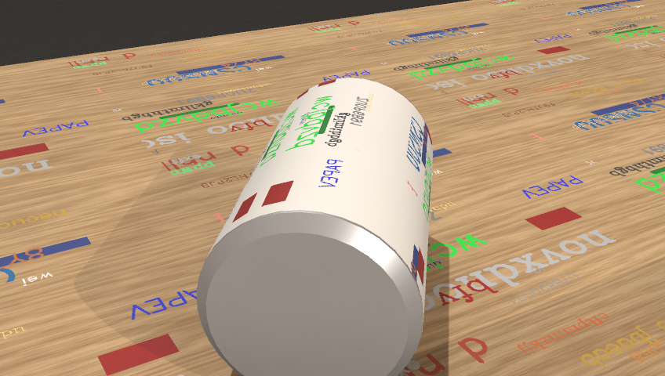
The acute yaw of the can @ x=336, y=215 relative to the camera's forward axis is 8 deg.
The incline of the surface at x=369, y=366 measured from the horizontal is 90 deg.
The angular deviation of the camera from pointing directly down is 63 deg.
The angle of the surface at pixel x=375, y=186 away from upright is 59 deg.
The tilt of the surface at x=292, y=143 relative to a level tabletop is 26 deg.
